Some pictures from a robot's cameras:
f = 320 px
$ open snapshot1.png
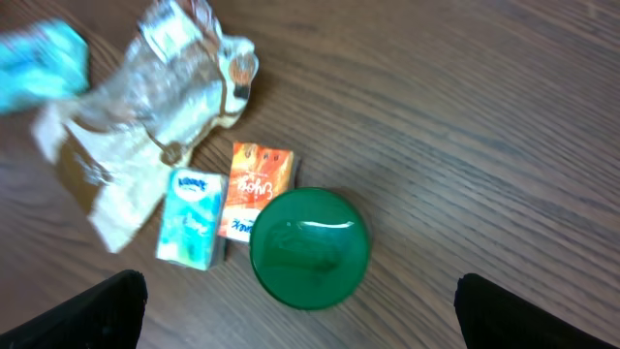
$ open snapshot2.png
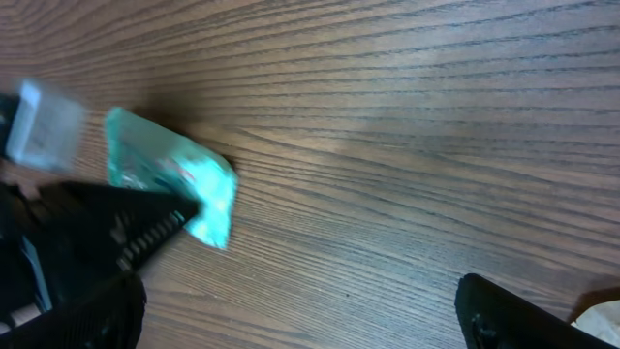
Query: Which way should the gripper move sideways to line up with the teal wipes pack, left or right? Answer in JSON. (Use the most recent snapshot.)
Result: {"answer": "left"}
